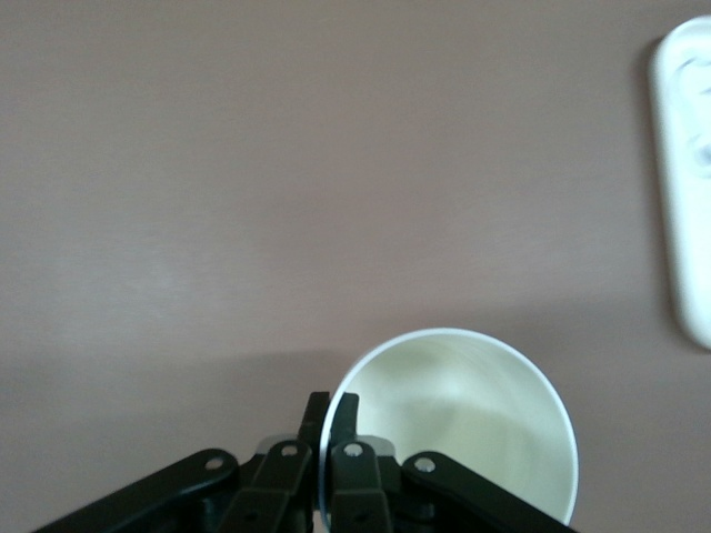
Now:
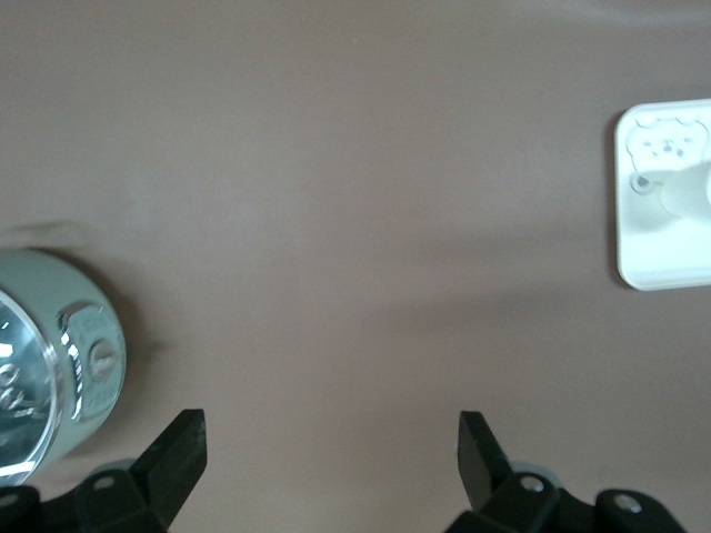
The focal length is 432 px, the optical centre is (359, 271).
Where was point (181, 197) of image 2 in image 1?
out of view
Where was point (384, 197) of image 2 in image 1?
[238, 169]
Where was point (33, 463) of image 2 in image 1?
out of view
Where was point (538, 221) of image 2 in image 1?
[529, 222]
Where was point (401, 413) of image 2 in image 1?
out of view
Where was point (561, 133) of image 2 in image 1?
[562, 70]
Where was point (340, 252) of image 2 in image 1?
[146, 271]
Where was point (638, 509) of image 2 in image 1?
on the gripper
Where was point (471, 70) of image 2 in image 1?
out of view
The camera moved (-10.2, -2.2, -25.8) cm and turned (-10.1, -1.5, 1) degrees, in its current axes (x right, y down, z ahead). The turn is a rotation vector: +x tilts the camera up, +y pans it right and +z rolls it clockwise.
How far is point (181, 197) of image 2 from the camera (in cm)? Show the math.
In image 1: out of view, so can't triangulate
Depth by eye ≈ 51.0 cm
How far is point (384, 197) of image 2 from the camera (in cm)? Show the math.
In image 1: (238, 169)
Lens distortion: small
Without the rotation = (238, 169) rotated by (10.1, 1.5, -1) degrees = (241, 87)
Parallax in x = 241 − 384 = -143 px
Pixels from centre = 241 − 359 = -118 px
Depth = (focal length × move right − pixels from centre × move ahead) ÷ parallax = (432 × (-10.2) − (-118) × (-25.8)) ÷ (-143) = (-4406.4 − 3044.4) ÷ (-143) = -7450.8 ÷ (-143) = 52.1 cm
